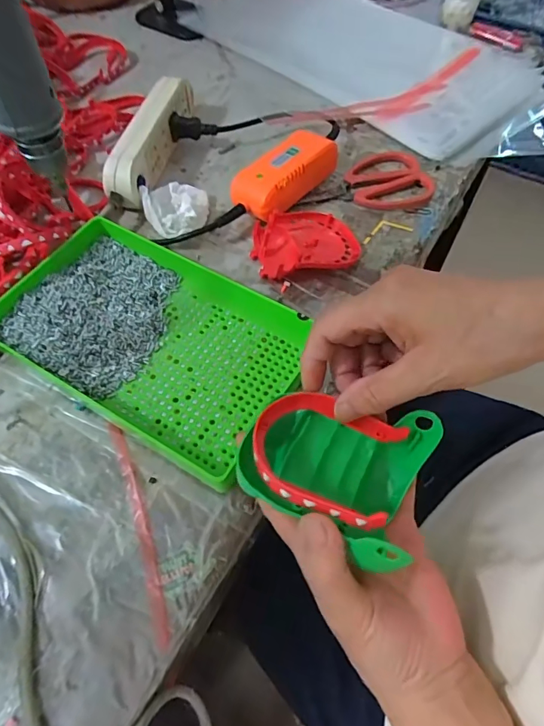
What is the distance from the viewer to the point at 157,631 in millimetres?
288

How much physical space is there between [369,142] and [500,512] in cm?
42.3

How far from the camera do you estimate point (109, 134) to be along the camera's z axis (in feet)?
1.738

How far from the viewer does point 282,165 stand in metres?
0.453

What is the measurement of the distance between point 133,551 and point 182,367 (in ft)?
0.452

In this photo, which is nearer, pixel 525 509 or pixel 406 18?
pixel 525 509

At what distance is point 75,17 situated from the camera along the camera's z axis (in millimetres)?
726

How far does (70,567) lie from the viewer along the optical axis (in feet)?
0.992

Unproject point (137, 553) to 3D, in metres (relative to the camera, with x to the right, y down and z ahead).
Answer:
(-0.091, 0.129, 0.309)

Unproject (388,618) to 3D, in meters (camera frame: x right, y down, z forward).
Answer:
(0.059, 0.129, 0.231)

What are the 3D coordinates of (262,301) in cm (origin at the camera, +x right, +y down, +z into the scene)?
(-0.8, -5.0, 37.3)

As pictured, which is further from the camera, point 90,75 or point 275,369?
point 90,75

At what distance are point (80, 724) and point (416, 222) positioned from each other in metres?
0.479

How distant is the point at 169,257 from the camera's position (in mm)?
400

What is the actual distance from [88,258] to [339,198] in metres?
0.258

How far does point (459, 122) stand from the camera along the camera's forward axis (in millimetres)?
550

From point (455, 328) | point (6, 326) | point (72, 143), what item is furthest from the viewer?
point (72, 143)

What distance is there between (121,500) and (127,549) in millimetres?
33

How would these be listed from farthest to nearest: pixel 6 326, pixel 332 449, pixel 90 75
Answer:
pixel 90 75 → pixel 6 326 → pixel 332 449

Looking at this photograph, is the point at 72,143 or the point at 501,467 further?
the point at 72,143

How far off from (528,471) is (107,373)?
1.084ft

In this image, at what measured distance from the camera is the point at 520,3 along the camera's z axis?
1.642 metres

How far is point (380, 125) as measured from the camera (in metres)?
0.538
